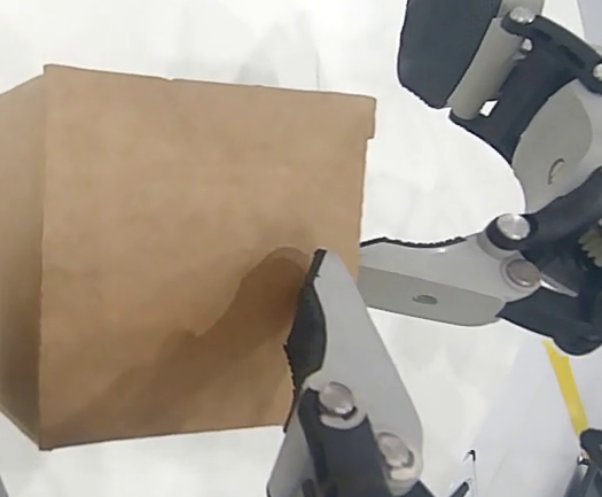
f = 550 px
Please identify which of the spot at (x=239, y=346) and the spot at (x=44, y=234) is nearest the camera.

spot at (x=44, y=234)

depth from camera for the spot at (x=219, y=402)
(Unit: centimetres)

12.8

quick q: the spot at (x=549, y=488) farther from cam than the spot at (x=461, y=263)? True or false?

true

